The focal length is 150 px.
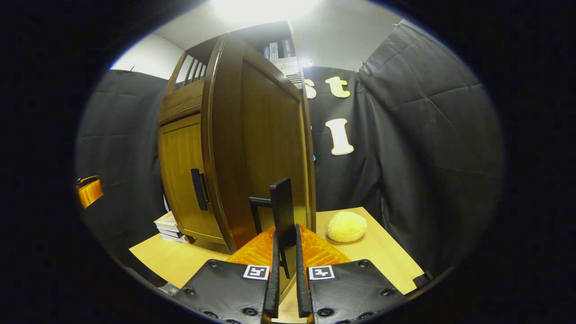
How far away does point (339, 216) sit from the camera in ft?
1.95

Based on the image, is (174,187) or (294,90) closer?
(294,90)

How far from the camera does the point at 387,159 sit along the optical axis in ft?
2.77

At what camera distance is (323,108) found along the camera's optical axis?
1101mm

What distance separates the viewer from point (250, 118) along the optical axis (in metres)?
0.16

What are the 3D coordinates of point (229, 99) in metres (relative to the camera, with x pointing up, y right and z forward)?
(0.073, -0.058, 0.119)

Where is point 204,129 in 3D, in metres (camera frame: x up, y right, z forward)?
(0.035, -0.071, 0.105)

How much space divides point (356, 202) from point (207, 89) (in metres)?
1.31

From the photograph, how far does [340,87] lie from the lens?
1.10 metres

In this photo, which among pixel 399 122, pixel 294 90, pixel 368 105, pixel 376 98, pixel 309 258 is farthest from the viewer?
pixel 368 105

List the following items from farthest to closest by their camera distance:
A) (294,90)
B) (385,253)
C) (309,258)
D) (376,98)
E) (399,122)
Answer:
(376,98) → (399,122) → (385,253) → (294,90) → (309,258)

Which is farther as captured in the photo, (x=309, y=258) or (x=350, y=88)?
(x=350, y=88)

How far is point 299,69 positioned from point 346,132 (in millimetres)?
891

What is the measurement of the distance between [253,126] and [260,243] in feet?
0.46

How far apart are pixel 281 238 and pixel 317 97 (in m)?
1.26

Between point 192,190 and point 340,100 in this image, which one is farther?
point 340,100

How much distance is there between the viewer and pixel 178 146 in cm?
37.7

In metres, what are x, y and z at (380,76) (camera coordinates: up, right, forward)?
(0.740, 0.675, 0.714)

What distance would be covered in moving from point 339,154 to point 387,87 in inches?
28.31

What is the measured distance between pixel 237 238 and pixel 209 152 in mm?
99

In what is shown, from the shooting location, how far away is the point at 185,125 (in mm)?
362

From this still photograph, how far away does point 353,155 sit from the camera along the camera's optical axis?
1102 mm

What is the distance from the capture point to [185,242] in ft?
1.55
